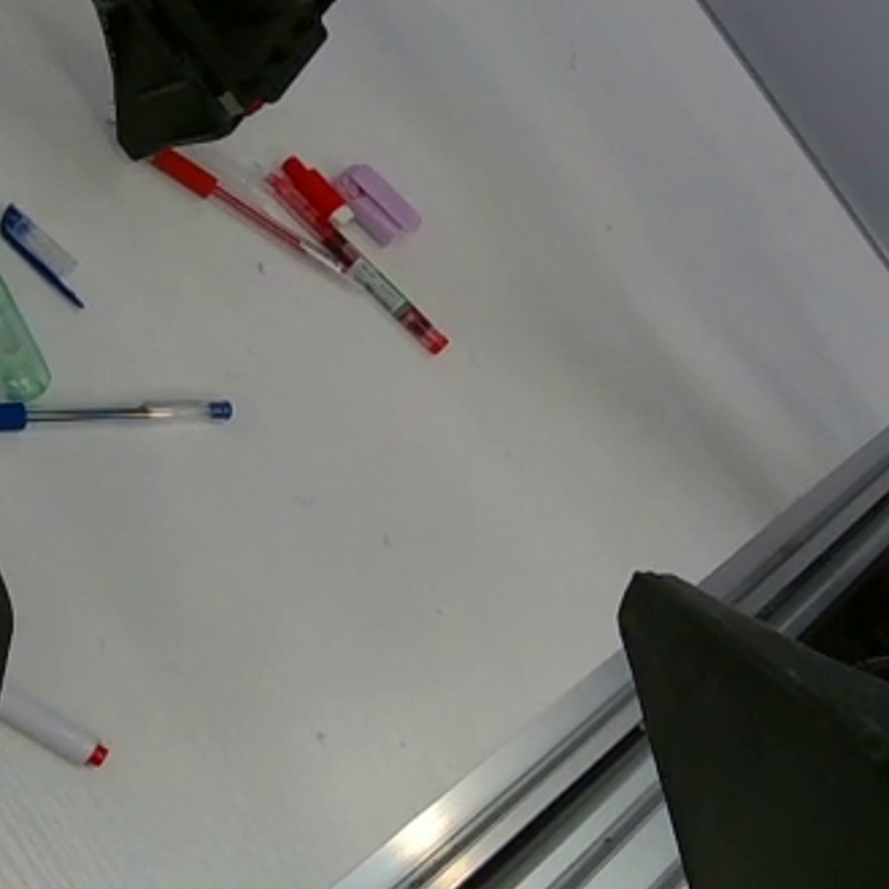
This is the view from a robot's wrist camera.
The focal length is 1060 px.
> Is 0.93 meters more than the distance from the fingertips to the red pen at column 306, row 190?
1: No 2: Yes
2: Yes
